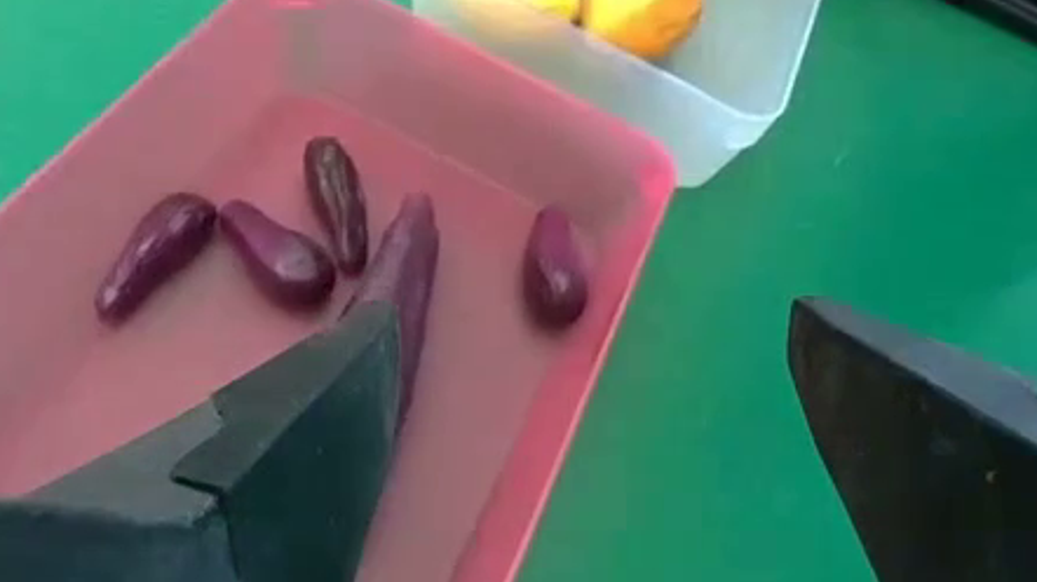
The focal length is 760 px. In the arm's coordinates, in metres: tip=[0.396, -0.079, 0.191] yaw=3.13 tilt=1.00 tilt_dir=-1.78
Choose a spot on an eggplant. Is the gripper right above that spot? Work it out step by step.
Eggplant: pixel (172, 233)
Where the gripper would land: (390, 579)
Offset right in the picture ≈ -0.095 m
Offset up in the picture ≈ 0.113 m
Picture right, in the arm's axes = (cos(yaw), sin(yaw)) = (cos(3.13), sin(3.13)) = (-1.000, 0.012)
Picture up, in the arm's axes = (-sin(yaw), cos(yaw)) = (-0.012, -1.000)
Move = offset right × picture right + offset up × picture up = -0.095 × (-1.000, 0.012) + 0.113 × (-0.012, -1.000) = (0.094, -0.114) m
New position = tip + move = (0.396, -0.079) + (0.094, -0.114) = (0.490, -0.193) m
Length of the move = √(0.094² + (-0.114)²) = 0.148 m
Lined up (within 0.02 m)? 0.148 ≥ 0.02, so no
